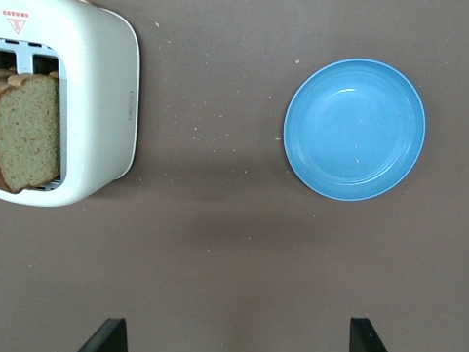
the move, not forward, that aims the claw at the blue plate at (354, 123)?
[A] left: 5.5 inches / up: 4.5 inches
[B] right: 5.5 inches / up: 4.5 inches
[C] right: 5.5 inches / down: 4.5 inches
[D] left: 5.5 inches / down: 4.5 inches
B

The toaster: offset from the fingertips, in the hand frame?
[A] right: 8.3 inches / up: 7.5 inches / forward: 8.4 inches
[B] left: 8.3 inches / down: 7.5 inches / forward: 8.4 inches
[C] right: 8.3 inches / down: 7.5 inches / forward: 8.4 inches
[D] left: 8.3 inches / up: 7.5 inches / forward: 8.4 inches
D

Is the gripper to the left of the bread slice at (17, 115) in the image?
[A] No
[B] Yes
A

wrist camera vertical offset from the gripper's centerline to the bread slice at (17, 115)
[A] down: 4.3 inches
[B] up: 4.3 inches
B

